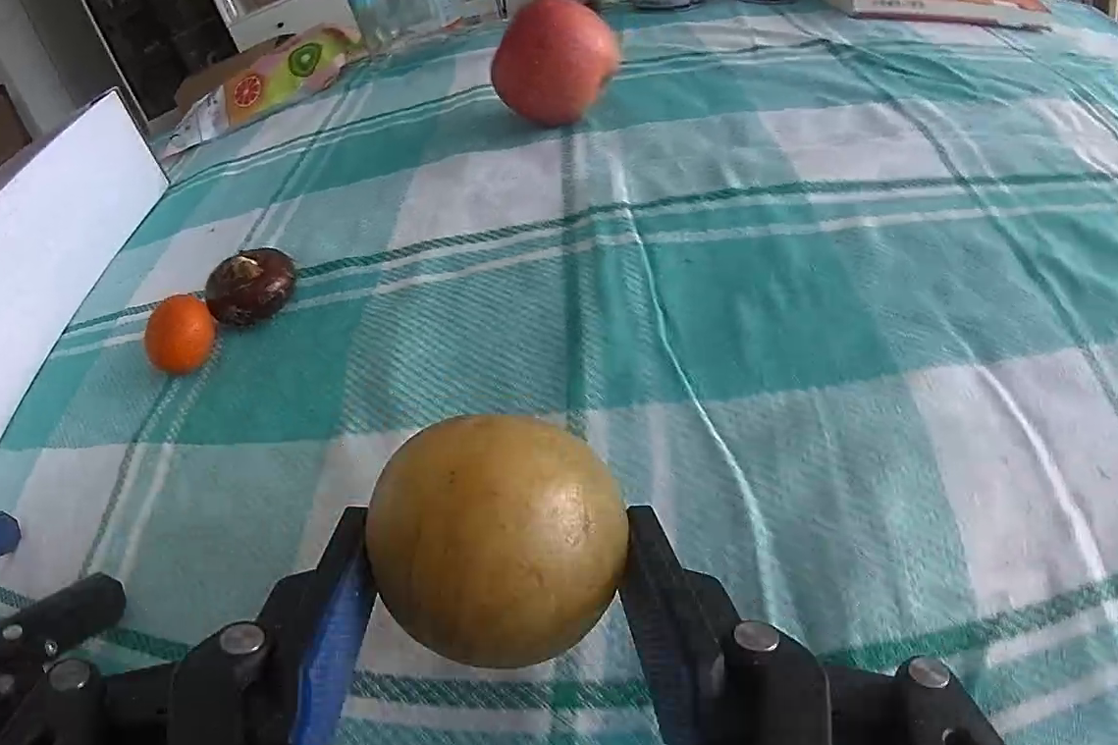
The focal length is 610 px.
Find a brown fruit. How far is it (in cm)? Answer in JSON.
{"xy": [494, 522], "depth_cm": 9.1}
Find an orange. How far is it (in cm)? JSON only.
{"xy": [178, 336], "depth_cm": 22.4}
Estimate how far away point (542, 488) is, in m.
0.094
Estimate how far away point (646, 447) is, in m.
0.156
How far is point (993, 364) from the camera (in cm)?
13.6
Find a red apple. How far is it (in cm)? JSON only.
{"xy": [559, 52], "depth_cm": 25.9}
